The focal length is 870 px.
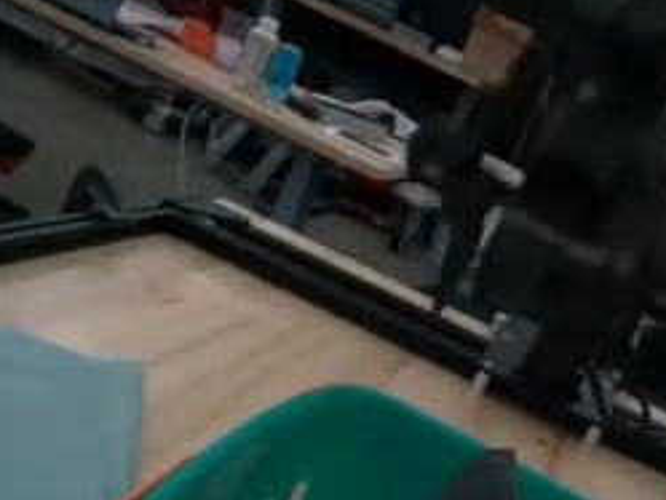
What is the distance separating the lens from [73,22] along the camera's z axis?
7.309 ft

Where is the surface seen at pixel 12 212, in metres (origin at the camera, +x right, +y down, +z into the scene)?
(-0.873, -0.092, 2.717)

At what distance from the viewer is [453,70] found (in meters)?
4.08

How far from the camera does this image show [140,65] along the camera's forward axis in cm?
223.8

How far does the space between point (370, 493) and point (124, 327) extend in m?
0.26

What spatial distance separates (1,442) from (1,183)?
8.918ft

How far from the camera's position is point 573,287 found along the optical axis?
47.1 centimetres

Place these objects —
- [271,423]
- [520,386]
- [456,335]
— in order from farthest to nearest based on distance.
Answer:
1. [456,335]
2. [520,386]
3. [271,423]

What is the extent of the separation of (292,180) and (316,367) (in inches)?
72.27

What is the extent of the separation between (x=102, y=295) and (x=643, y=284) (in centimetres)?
37.0

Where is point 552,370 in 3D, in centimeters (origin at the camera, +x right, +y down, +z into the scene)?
(19.2, 10.5, 74.0)

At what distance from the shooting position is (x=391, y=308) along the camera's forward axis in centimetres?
80.8

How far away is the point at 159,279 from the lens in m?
0.71

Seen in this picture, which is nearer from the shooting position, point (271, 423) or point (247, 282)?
point (271, 423)

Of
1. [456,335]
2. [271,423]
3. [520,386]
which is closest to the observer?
[271,423]

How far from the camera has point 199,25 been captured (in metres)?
2.52

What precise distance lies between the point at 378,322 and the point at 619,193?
0.36 m

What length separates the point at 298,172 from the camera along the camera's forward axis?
2436mm

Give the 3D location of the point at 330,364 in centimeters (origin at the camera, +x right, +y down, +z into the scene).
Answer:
(0.0, 8.7, 66.7)

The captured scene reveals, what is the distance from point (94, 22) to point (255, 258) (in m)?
1.61

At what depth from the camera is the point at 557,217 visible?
465 mm

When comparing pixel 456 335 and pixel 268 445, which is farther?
pixel 456 335
